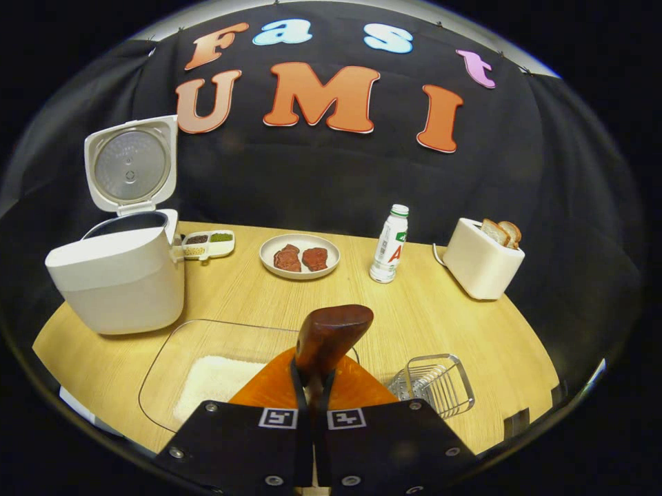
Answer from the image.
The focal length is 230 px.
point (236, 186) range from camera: 75 cm.
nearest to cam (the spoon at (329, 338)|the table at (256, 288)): The spoon.
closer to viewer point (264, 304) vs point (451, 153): Point (264, 304).
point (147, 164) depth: 32 cm.
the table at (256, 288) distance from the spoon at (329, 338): 39 cm.
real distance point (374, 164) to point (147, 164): 67 cm.
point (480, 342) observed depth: 33 cm.
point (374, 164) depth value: 70 cm.
